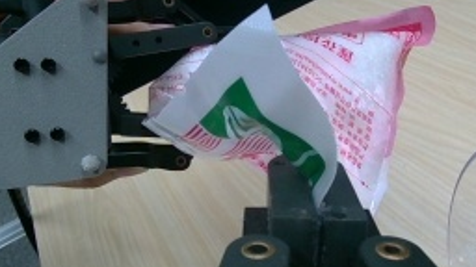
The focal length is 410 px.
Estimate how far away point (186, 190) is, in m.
0.390
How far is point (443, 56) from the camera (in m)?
0.450
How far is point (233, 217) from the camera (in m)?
0.352
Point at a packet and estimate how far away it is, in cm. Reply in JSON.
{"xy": [356, 54], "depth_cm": 16.3}
